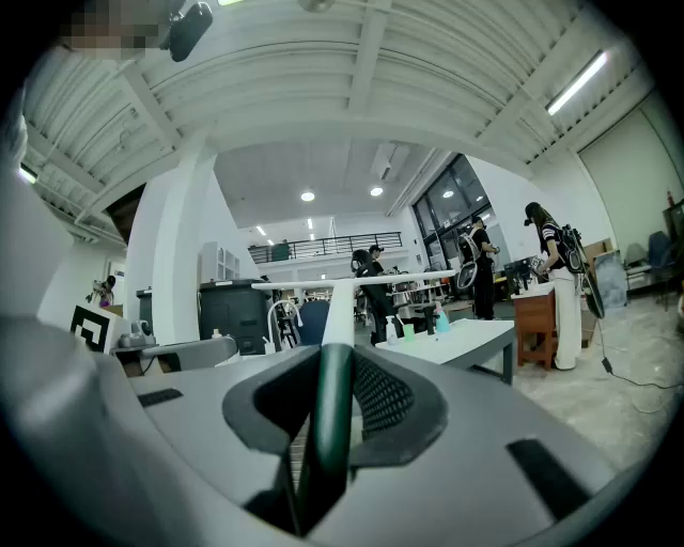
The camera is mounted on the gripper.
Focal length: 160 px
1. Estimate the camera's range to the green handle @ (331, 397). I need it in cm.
That's 8.3 centimeters.
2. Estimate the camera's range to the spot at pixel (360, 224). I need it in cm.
That's 673.6 centimeters.
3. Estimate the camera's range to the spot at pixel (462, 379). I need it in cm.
That's 5.3 centimeters.
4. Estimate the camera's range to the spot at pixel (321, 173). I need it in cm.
That's 477.0 centimeters.
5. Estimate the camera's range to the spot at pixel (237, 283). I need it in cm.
That's 102.9 centimeters.
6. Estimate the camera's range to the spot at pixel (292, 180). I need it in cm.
That's 481.5 centimeters.
